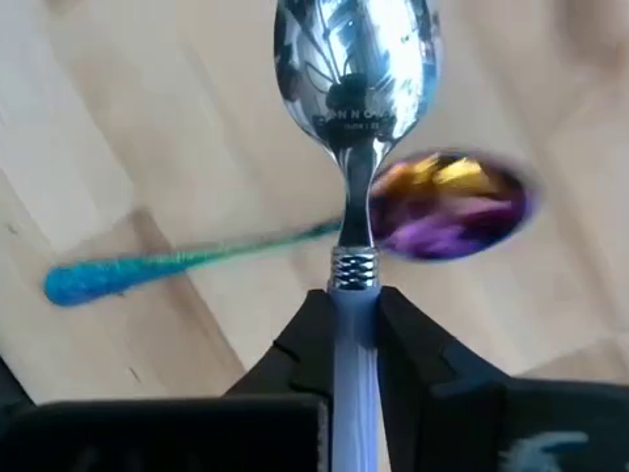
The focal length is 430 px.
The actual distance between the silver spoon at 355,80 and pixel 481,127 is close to 73mm.
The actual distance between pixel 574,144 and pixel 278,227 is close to 104mm.
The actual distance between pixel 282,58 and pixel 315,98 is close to 11mm.
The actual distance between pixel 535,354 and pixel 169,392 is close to 146mm.
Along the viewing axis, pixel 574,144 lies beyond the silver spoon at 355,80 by 55mm.
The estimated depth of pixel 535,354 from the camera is 158mm.
